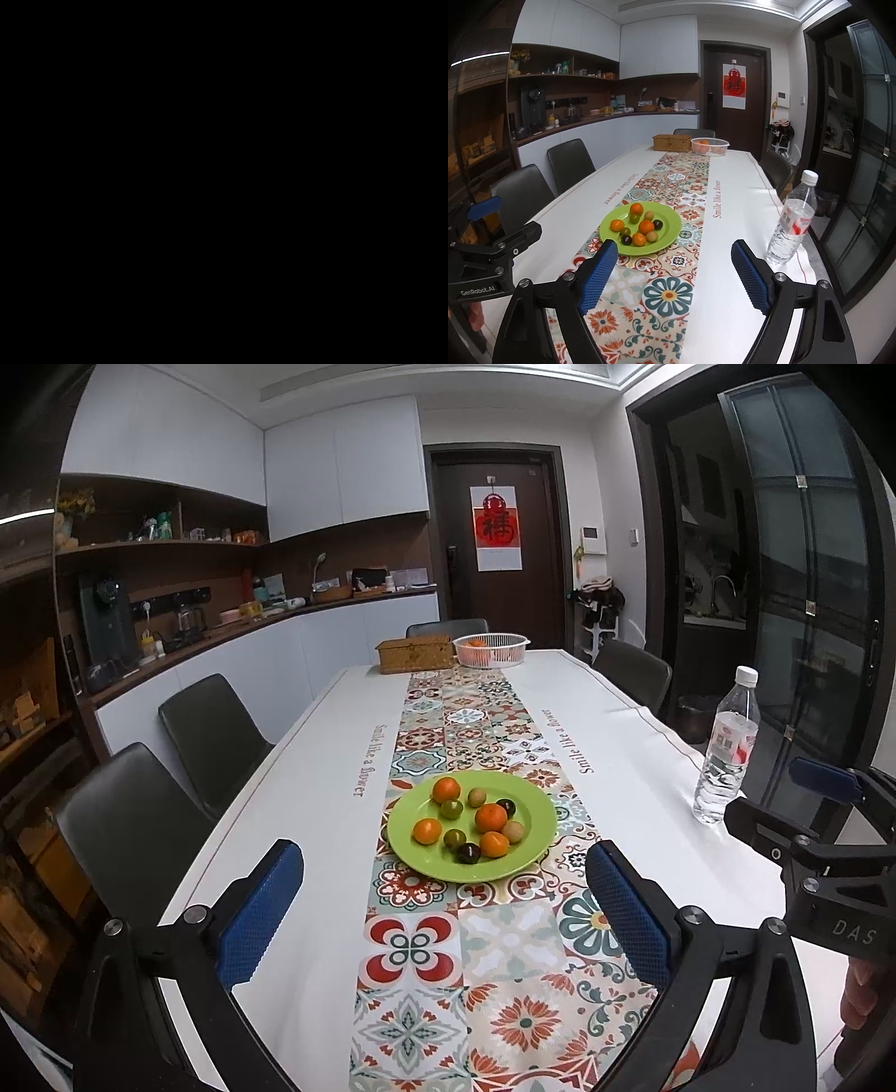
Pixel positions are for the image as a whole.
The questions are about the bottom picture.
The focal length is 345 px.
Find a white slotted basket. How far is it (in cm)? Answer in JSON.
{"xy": [491, 650], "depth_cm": 107.5}
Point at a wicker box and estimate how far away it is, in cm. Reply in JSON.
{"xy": [414, 654], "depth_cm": 115.6}
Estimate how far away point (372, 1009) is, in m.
0.239
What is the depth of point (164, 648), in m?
1.147
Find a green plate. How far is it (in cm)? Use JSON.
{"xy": [527, 846], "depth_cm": 39.4}
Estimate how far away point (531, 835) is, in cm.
41.4
